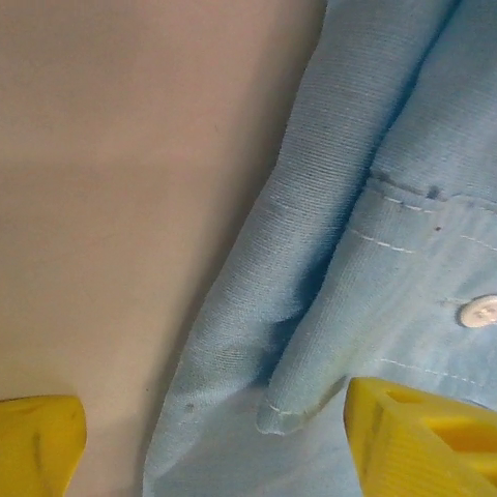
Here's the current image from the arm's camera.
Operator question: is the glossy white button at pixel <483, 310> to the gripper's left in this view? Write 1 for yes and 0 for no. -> 0
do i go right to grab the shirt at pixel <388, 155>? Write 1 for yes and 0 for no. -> 1
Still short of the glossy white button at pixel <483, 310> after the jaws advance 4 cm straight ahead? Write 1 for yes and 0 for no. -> 0
